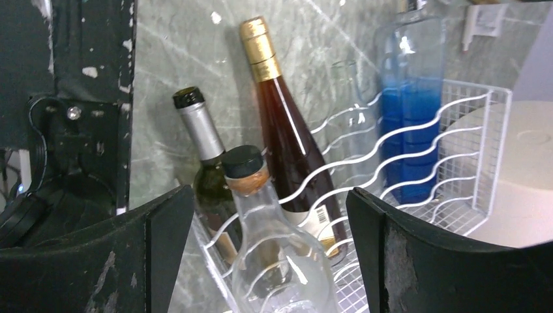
| the spot at pixel column 196, row 270 distance from lens | 40 cm |
| the spot at pixel column 431, row 184 distance to camera | 44 cm |
| more distant: the spot at pixel column 122, row 165 or the spot at pixel column 521, row 171 | the spot at pixel column 521, row 171 |
| estimated depth of the spot at pixel column 17, row 259 | 5 cm |
| camera-to-spot at pixel column 244, row 129 distance | 35 cm |
| the spot at pixel column 450, row 122 depth value | 53 cm |
